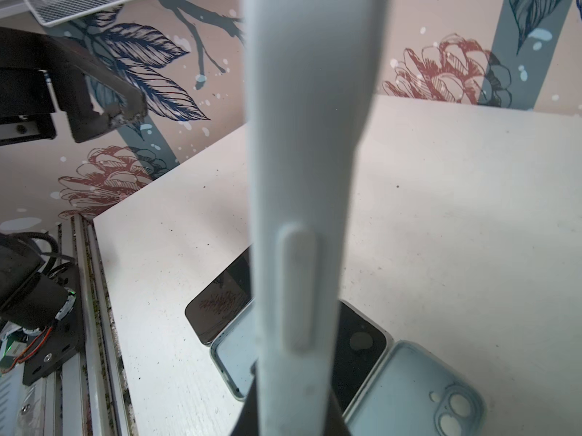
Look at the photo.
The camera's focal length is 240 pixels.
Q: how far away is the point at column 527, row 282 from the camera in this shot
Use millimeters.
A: 249
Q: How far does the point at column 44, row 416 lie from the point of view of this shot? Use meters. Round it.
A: 0.28
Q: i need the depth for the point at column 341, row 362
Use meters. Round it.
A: 0.24
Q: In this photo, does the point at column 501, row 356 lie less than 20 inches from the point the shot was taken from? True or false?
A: True
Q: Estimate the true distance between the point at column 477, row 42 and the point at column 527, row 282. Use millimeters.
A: 425
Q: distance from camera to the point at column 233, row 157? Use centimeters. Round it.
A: 60
